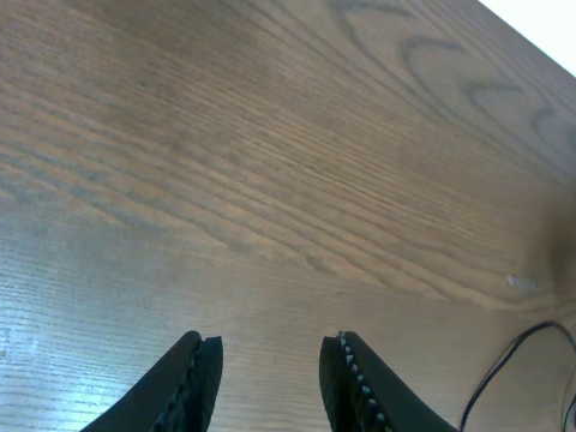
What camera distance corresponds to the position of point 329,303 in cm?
39.0

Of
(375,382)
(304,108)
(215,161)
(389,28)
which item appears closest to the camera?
(375,382)

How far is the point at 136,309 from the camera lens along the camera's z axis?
302 millimetres

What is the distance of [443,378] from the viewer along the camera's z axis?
0.478 m

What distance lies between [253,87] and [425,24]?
0.223 meters

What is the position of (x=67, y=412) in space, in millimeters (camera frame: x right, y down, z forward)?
(-165, 147, 282)

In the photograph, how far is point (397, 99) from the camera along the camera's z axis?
41.6cm

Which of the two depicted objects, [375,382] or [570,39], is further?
[570,39]

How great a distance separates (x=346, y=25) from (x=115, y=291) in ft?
1.046

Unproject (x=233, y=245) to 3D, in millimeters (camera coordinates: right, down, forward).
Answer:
(-48, 26, 338)

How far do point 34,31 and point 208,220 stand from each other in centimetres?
18.2

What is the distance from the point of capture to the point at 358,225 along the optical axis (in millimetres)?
401

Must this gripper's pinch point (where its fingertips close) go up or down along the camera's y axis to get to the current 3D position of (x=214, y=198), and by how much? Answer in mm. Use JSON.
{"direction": "up", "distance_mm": 48}

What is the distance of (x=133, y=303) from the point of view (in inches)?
11.83

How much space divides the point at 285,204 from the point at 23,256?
210 millimetres

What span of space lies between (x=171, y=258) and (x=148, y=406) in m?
0.263

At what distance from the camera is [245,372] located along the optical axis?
0.351 meters

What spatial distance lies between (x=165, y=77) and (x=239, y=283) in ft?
0.596

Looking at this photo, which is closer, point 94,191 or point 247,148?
point 94,191

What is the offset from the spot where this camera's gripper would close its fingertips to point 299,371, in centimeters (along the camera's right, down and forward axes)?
(1.6, 11.7, 28.3)

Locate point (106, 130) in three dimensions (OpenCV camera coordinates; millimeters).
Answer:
(-136, -64, 284)

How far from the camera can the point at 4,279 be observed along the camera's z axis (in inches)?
10.16

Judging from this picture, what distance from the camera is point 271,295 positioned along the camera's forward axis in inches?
14.13

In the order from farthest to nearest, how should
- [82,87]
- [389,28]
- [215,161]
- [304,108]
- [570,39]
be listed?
[570,39] → [389,28] → [304,108] → [215,161] → [82,87]

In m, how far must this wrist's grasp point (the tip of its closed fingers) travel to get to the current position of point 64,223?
0.240

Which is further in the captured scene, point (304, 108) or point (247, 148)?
point (304, 108)

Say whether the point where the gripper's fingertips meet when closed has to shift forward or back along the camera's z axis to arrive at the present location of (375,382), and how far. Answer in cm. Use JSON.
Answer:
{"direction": "back", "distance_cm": 2.5}
